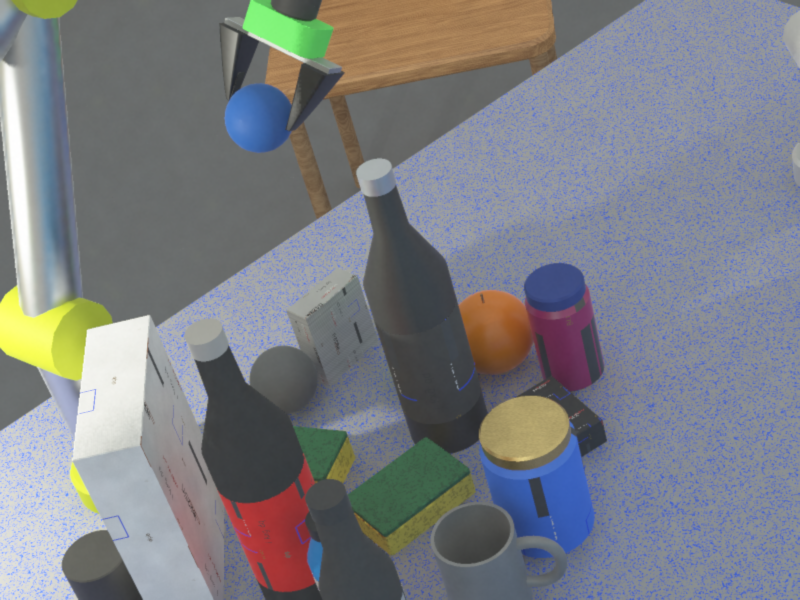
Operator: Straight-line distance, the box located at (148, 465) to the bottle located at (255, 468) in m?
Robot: 0.09
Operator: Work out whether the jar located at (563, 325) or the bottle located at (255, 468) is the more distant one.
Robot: jar
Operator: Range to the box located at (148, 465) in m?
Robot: 1.27
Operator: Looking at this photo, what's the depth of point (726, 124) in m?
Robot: 1.78
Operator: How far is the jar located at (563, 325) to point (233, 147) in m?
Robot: 1.81
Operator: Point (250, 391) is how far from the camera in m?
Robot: 1.26
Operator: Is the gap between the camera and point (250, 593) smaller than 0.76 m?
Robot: no
